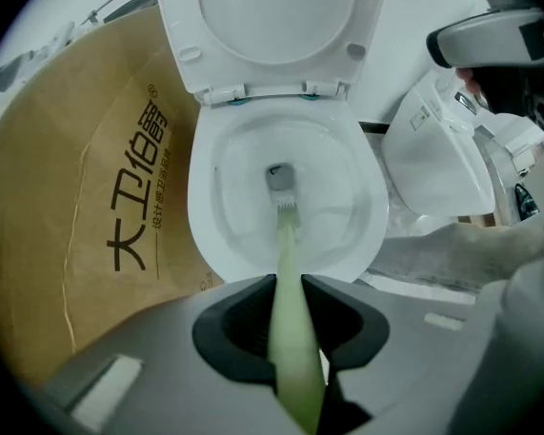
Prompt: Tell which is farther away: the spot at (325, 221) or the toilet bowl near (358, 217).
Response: the spot at (325, 221)

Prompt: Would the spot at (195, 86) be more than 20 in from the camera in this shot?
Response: no

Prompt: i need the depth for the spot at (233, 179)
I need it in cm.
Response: 32.4 cm

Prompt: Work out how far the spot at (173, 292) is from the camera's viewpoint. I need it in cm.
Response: 26.4 cm

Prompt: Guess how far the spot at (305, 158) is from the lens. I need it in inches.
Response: 14.9 in

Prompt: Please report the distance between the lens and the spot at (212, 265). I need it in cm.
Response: 19.8 cm

